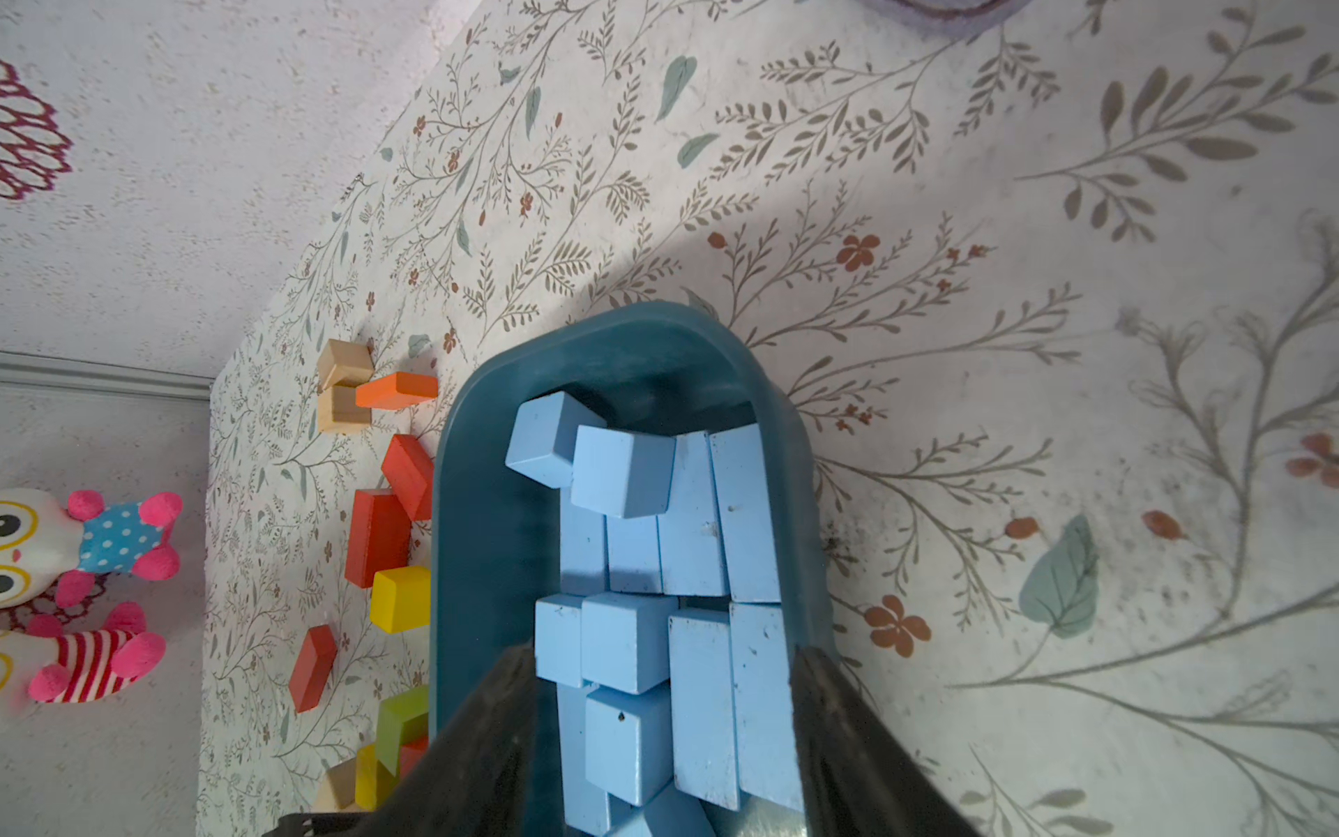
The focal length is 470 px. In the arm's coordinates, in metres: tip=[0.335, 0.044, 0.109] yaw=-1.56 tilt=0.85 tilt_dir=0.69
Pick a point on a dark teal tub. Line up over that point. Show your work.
Dark teal tub: at (494, 436)
Where the gripper would land: (819, 594)
Offset right in the picture ≈ -0.135 m
Offset up in the picture ≈ 0.058 m
Picture right, in the arm's axes = (cos(yaw), sin(yaw)) = (cos(-1.56), sin(-1.56)) = (0.011, -1.000)
Picture up, in the arm's axes = (-sin(yaw), cos(yaw)) = (1.000, 0.011)
Move = offset right × picture right + offset up × picture up = -0.135 × (0.011, -1.000) + 0.058 × (1.000, 0.011) = (0.057, 0.136) m
Goal = tip + move = (0.335, 0.044) + (0.057, 0.136) = (0.392, 0.180) m
Distance to move = √(0.057² + 0.136²) = 0.147 m
Lined up already (within 0.02 m)? 0.147 ≥ 0.02, so no
